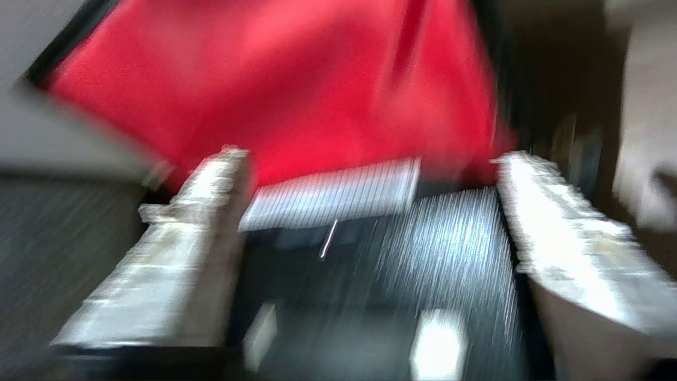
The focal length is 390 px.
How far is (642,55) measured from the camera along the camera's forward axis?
0.286 meters

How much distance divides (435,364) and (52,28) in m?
0.339

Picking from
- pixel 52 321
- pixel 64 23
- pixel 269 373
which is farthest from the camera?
pixel 52 321

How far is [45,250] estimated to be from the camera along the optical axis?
51.6 cm

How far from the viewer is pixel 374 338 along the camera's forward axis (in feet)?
0.913

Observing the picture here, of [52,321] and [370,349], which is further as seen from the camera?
[52,321]

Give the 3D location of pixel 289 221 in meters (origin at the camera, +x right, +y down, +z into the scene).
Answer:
(-0.043, 0.027, 0.343)

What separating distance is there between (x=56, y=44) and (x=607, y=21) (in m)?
0.411

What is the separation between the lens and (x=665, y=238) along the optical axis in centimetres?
28.1

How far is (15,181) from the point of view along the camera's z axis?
0.507m

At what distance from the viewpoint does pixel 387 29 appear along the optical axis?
8.18 inches

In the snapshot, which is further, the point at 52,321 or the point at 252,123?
the point at 52,321

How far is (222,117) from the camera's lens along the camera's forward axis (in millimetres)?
297

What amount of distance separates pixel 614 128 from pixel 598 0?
97 millimetres

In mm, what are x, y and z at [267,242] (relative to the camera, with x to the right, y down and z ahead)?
(-66, 48, 367)

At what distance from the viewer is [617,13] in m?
0.291

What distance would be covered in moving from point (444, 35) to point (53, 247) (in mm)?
564
